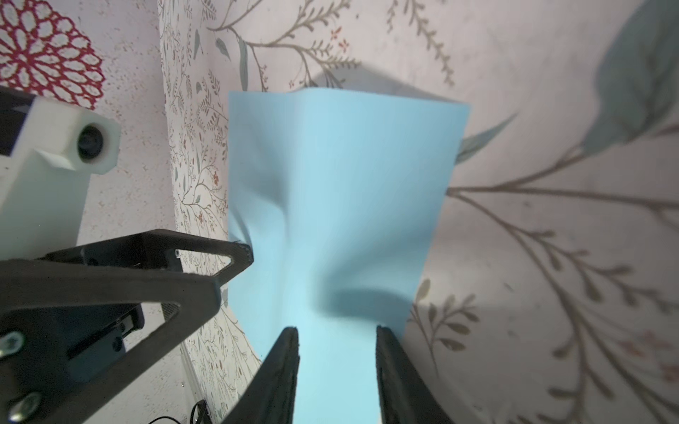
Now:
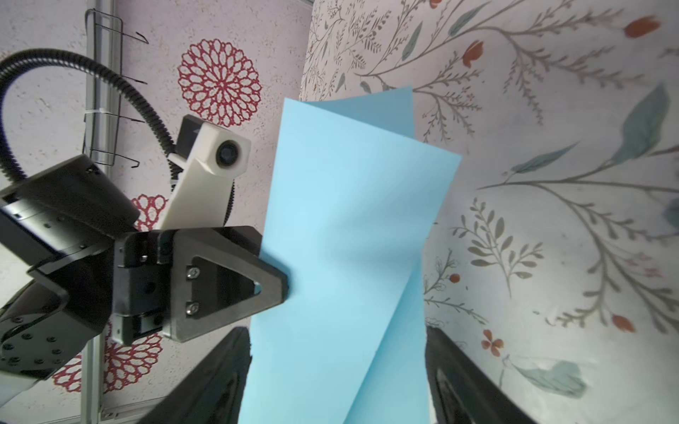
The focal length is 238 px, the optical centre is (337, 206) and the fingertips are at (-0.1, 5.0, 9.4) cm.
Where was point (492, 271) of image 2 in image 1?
[409, 333]
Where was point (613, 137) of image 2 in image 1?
[580, 100]
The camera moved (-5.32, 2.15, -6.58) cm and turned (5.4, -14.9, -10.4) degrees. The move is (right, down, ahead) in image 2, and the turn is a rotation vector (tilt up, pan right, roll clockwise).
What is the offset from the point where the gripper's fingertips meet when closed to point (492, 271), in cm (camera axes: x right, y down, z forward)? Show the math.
Same point in image 1: (409, 333)
Lens distortion: small
Without the rotation = (409, 333) rotated by (-5.4, 14.9, 10.4) degrees = (459, 400)
Shift in y = 400 − 271 = 129 px
Pixels from centre = 400 − 206 = 194 px
Depth = (focal length × move down − pixels from centre × move ahead) / shift = (238 × 2.15 − 194 × (-6.58)) / 129 = (511.7 − (-1276.52)) / 129 = 1788.22 / 129 = 13.9 cm
Right of the camera ≈ 9.1 cm
Down from the camera ≈ 3.6 cm
From the fingertips = (right, down, depth) − fingertips = (9.1, 3.6, 13.9) − (-0.1, 5.0, 9.4) = (9.2, -1.4, 4.5) cm
Between the fingers? no
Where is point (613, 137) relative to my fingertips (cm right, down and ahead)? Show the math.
Same point in image 1: (580, 100)
Lens distortion: small
Without the rotation = (580, 100) rotated by (-5.4, 14.9, 10.4) degrees = (765, 156)
Shift in x = 765 − 613 = 152 px
Pixels from centre = 765 − 337 = 428 px
Depth = (focal length × move right − pixels from centre × move ahead) / shift = (238 × (-5.32) − 428 × (-6.58)) / 152 = (-1266.16 − (-2816.24)) / 152 = 1550.08 / 152 = 10.2 cm
Right of the camera ≈ 11.9 cm
Down from the camera ≈ -2.8 cm
From the fingertips = (right, down, depth) − fingertips = (11.9, -2.8, 10.2) − (-0.1, 5.0, 9.4) = (12.0, -7.8, 0.8) cm
Between the fingers? no
